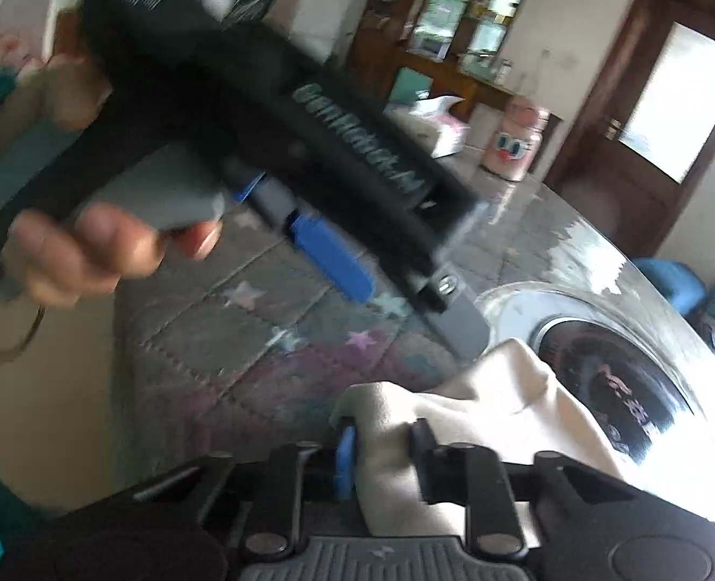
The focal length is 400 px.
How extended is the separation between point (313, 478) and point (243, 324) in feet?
0.477

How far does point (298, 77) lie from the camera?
0.081 m

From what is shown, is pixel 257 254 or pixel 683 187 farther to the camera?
pixel 683 187

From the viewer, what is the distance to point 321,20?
11.063ft

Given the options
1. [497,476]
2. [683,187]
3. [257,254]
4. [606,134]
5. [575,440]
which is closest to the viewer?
[497,476]

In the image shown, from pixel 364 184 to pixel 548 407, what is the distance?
0.183 meters

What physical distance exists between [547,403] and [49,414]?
0.869ft

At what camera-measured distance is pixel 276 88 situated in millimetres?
81

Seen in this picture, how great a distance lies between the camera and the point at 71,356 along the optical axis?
16.7 cm

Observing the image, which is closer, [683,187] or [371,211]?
[371,211]

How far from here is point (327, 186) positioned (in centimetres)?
9.3

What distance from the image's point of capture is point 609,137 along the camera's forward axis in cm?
202.6

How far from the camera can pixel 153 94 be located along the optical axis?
0.103 meters

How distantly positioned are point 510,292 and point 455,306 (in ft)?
0.760

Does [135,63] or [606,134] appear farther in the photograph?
[606,134]

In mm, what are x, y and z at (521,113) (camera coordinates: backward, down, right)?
(-588, -307, 270)

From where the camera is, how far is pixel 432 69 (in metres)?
2.144

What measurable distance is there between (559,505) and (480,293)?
0.886 ft

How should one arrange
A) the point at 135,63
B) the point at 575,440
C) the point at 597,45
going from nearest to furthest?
the point at 135,63 → the point at 575,440 → the point at 597,45

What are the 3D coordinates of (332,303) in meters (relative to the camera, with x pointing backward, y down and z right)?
(-0.255, 0.008, -0.016)

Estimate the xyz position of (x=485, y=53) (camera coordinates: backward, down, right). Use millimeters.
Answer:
(-2311, -1672, 843)

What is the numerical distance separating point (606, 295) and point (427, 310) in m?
0.403

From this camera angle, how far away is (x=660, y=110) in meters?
1.747
